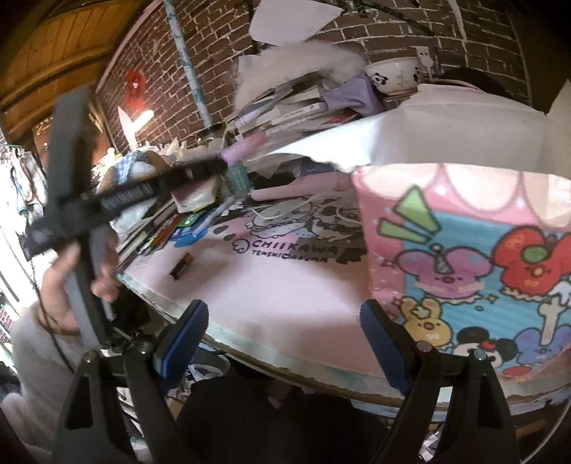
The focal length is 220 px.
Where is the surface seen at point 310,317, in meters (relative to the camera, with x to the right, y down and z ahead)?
(0.023, 0.068, 0.188)

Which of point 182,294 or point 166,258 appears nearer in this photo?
point 182,294

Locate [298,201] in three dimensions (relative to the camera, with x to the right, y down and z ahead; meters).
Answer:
(0.023, -0.069, 0.372)

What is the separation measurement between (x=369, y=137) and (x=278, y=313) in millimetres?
167

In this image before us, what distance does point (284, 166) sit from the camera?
0.394 metres

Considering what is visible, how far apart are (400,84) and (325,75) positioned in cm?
21.2

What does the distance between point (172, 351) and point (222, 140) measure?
23.52 inches

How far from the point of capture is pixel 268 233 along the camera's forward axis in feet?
1.049

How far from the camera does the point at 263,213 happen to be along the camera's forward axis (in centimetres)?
37.7

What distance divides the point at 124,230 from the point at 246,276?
0.317m

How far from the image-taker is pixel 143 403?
4.2 cm

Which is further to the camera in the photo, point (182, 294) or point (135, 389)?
point (182, 294)

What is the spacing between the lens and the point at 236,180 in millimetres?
452

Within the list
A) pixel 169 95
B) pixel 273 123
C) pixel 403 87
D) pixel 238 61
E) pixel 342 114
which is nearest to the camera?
pixel 403 87

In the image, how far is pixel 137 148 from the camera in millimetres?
1163

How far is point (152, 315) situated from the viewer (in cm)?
110.3

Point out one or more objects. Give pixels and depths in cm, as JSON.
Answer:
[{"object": "pink roll", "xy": [239, 152], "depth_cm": 17.5}, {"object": "box", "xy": [464, 250], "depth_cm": 5.9}, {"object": "panda bowl", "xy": [393, 77], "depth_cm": 24.9}, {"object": "pink desk mat", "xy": [268, 286], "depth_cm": 23.5}, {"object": "small dark battery", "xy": [181, 270], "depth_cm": 30.3}]

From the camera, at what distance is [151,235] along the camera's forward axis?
0.437 meters
